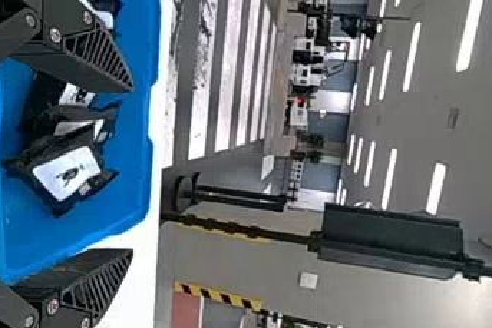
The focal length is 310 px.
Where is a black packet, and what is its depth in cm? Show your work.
Position in the image: (59, 164)
Edge pixels: (33, 189), (95, 147)
Size in the image = sqrt((95 - 33)^2 + (189 - 147)^2) = 75 px
Physical size ≈ 7.4 cm
Depth = focal length * physical size / size in the image = 310 * 7.4 / 75 = 30.6 cm
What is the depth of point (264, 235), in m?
1.739
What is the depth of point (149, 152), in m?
0.454
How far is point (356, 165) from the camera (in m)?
9.464
